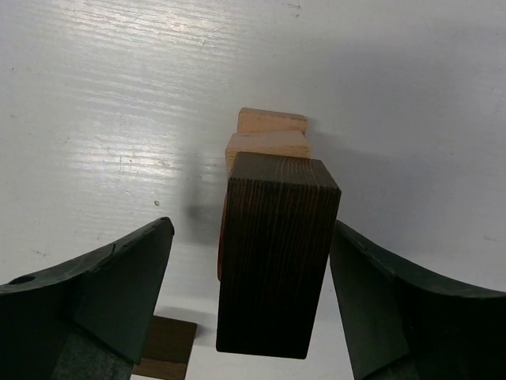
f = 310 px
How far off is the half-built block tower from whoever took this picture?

around 87 mm

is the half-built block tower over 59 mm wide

nope

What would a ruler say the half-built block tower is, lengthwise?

around 95 mm

